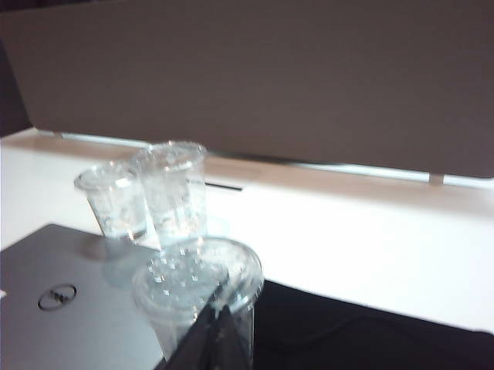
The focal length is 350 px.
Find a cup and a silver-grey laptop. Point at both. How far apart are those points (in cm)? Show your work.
Cup: pixel (110, 184), depth ≈ 46.0 cm
Silver-grey laptop: pixel (69, 316), depth ≈ 37.1 cm
Difference in the image plane ≈ 13.9 cm
Depth difference = 46.0 - 37.1 = 8.9 cm
Straight-line distance = √(difference in the image plane² + depth difference²) = √(13.9² + 8.9²) = 16.5 cm
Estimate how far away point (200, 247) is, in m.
0.28
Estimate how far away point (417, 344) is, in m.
0.33
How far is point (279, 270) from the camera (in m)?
0.44
